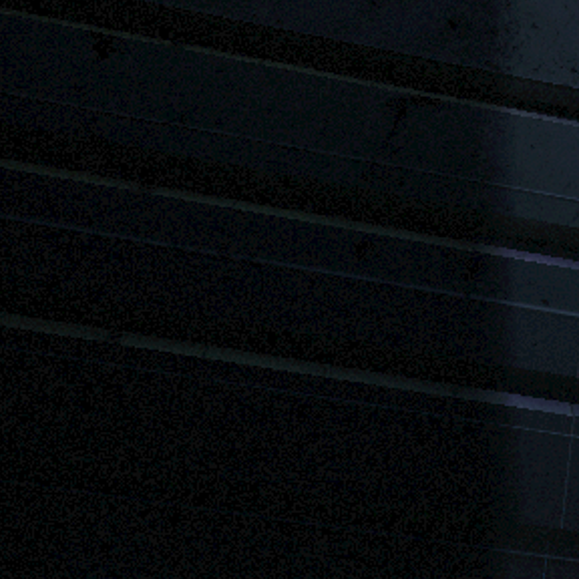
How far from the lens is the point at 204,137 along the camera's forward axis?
165 inches

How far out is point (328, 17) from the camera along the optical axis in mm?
4348

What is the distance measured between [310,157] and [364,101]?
51 centimetres

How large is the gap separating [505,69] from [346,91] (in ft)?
3.44

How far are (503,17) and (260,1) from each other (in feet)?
5.16

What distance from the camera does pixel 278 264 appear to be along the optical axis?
398cm

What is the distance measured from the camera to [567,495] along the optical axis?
3503mm

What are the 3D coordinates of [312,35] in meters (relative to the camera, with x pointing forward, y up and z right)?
(4.32, 1.59, 0.19)

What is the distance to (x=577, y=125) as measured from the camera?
4.08 meters

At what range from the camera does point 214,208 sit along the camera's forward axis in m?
4.09

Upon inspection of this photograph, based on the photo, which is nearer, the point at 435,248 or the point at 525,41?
the point at 435,248

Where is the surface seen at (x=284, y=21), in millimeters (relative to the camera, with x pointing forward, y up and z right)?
(4359, 1676, 11)

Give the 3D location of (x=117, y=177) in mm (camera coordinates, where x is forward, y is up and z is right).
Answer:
(4411, 674, -1030)

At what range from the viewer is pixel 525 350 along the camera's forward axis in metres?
3.73

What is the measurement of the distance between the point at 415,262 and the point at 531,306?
0.77 meters

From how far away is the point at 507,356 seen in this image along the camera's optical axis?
147 inches

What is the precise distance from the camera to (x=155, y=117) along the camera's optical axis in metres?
4.26

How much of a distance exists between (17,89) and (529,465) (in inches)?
149

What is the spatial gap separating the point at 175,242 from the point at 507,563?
2.80m
